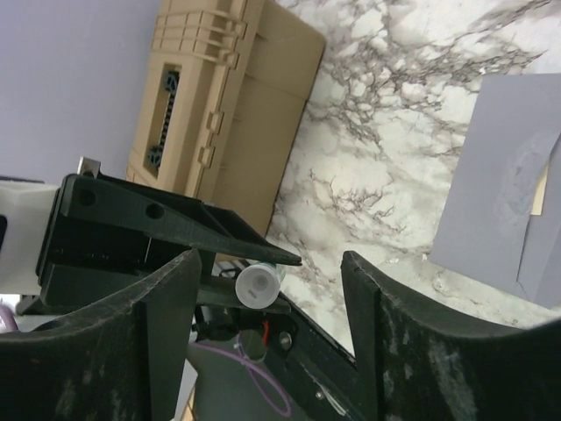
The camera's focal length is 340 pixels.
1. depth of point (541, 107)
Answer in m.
Approx. 0.338 metres.
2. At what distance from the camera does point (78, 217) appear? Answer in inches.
Approx. 6.6 inches.
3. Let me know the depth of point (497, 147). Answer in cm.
Approx. 36.6 centimetres.
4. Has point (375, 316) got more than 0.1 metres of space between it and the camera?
No.
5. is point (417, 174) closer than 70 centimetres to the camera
Yes.
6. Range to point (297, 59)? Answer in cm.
Approx. 54.1 centimetres.
